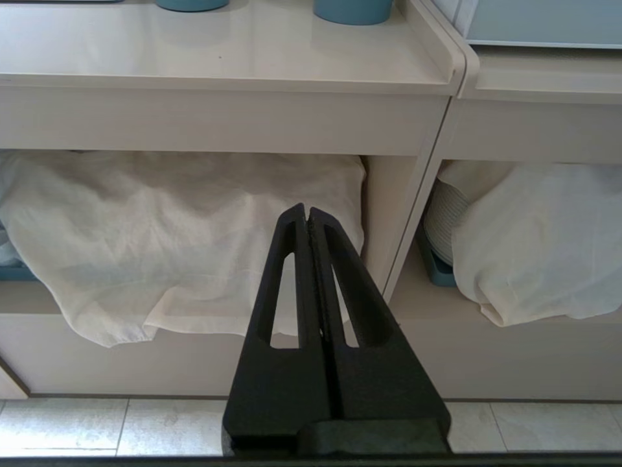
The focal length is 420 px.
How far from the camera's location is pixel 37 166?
2.523 ft

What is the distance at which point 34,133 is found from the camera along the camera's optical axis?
0.51 m

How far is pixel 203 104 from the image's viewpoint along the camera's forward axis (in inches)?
19.63

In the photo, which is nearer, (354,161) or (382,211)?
(382,211)

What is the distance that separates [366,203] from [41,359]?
0.80 meters

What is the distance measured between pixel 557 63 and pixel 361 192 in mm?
396

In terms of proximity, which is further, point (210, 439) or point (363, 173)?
point (210, 439)

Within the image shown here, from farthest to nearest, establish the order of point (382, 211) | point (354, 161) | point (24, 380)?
point (24, 380), point (354, 161), point (382, 211)

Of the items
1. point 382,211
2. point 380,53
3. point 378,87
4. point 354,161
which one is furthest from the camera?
point 354,161

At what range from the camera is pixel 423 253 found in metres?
0.98

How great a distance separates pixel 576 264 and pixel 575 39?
0.46m

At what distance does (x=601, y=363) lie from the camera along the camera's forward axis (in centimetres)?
104.6

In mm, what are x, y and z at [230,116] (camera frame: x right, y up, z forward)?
(-99, 144, 513)

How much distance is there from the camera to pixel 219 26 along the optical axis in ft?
1.95

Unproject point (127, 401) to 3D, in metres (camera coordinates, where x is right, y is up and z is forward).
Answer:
(-0.474, -0.437, 1.056)

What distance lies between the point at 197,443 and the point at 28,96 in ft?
2.83

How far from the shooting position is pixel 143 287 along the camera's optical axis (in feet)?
2.72

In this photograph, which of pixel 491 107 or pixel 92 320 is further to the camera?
pixel 92 320

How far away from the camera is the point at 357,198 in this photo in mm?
832

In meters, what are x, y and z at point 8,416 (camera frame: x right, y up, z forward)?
(-0.765, -0.465, 0.999)

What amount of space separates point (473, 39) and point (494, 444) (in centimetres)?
95.3

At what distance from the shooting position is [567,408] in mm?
1194

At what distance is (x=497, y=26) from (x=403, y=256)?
0.35 metres
